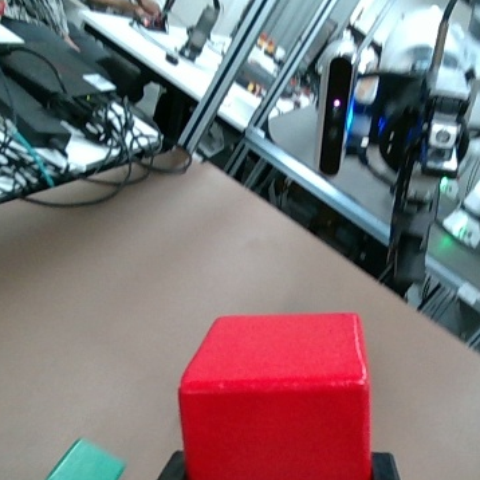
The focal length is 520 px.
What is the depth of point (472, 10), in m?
0.426
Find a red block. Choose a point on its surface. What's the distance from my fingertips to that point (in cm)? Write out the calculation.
Where the fingertips would meet: pixel (281, 479), depth ≈ 16.4 cm
Red block: pixel (275, 385), depth ≈ 13.0 cm
Forward = object depth - fingertip depth = 13.0 - 16.4 = -3.4 cm
Right of the fingertips ≈ 0.1 cm
Down from the fingertips ≈ -3.7 cm
Straight-line distance = √(forward² + right² + down²) = √((-3.4)² + 0.1² + (-3.7)²) = 5.0 cm
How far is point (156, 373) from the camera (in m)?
0.666
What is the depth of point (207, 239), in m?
1.046
